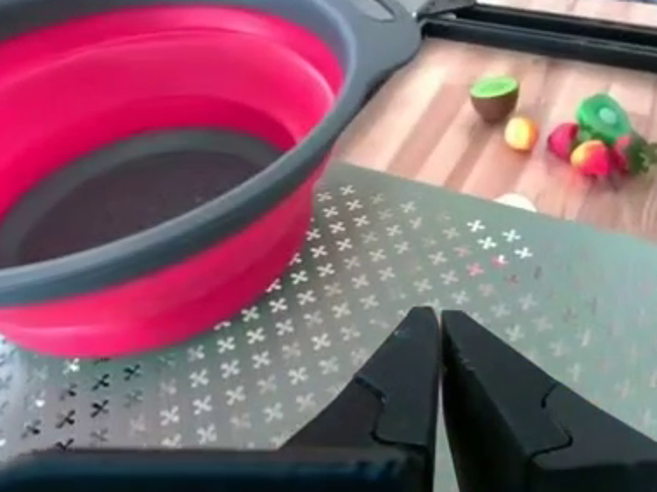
Operator: Holding the camera still, in which sideways direction must the kiwi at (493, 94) be moved to be centred in the image?
Robot: Left
Operator: Estimate the width of the kiwi: is it below 9 cm?
Robot: Yes
